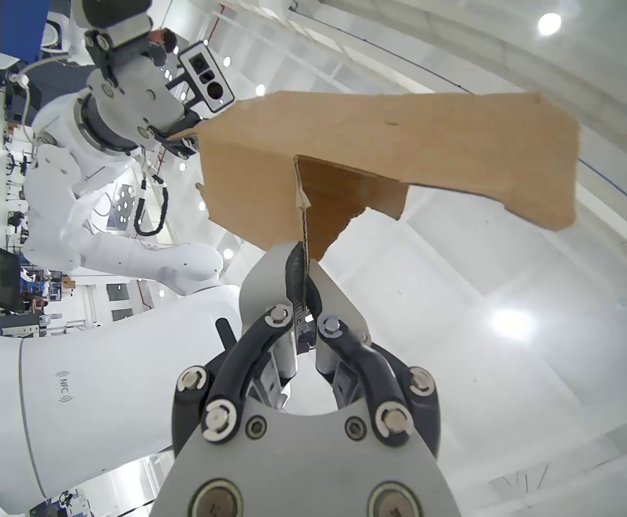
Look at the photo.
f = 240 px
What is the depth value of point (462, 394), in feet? 14
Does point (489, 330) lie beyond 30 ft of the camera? No.
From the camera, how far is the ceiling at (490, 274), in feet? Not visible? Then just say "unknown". 14
